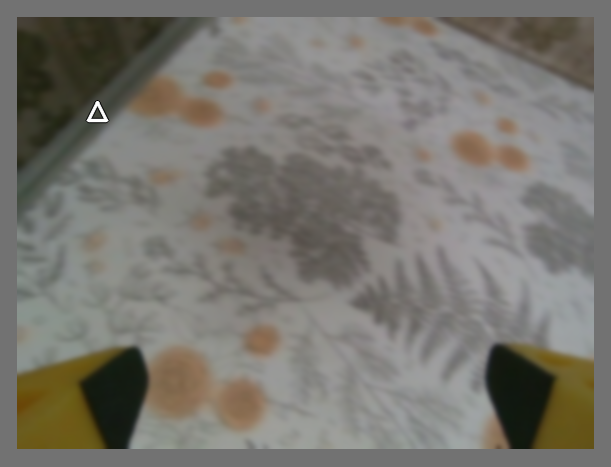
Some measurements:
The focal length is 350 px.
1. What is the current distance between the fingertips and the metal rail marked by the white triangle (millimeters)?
280mm.
